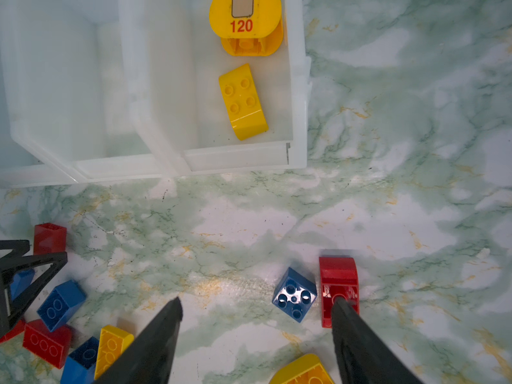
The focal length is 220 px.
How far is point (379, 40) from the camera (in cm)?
19.4
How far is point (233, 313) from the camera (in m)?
0.241
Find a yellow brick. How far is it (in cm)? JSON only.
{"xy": [238, 90], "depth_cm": 20.2}
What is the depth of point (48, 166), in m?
0.225
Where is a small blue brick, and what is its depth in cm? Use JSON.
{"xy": [296, 290], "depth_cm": 20.5}
